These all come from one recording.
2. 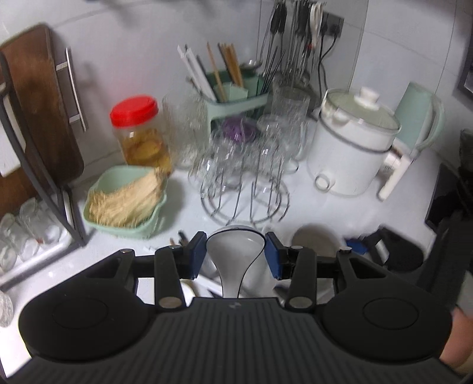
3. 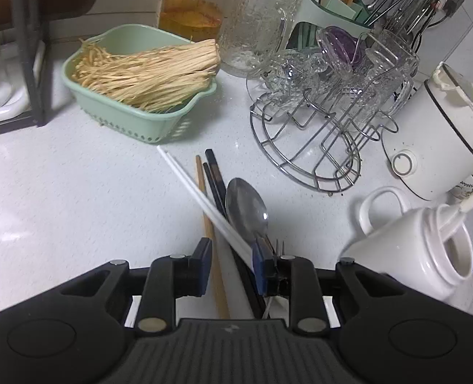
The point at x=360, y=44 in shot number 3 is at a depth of 26.1 centimeters.
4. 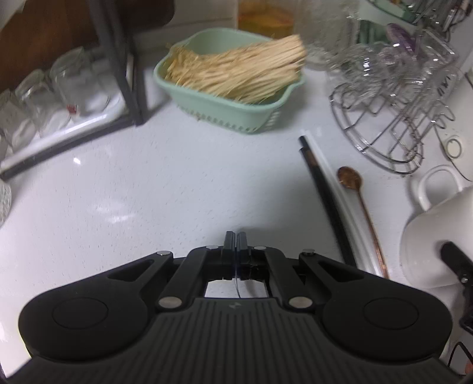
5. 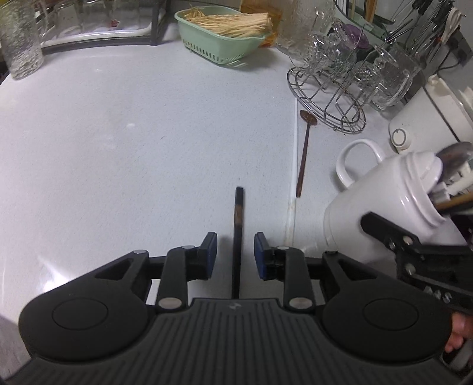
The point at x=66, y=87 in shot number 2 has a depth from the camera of 25.8 centimeters.
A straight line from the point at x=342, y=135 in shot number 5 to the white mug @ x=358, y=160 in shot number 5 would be 4.7 centimeters long.
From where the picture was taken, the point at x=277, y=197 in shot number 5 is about 23.4 centimeters away.
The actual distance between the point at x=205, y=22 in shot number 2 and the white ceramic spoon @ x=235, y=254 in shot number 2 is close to 45.2 centimeters.
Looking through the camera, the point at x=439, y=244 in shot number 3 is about 15.2 centimeters away.
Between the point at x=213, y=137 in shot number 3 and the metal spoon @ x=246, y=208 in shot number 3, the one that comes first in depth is the metal spoon @ x=246, y=208 in shot number 3.
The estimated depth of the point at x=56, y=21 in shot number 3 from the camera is 25.5 centimeters.
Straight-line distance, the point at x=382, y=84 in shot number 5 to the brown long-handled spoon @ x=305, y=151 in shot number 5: 23.6 centimeters.
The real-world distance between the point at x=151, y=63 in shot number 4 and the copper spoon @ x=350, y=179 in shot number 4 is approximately 32.2 centimeters.
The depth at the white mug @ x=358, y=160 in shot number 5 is 30.1 centimeters.
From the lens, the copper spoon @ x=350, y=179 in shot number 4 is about 21.7 centimeters away.
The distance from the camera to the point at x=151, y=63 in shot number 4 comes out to 28.8 centimeters.
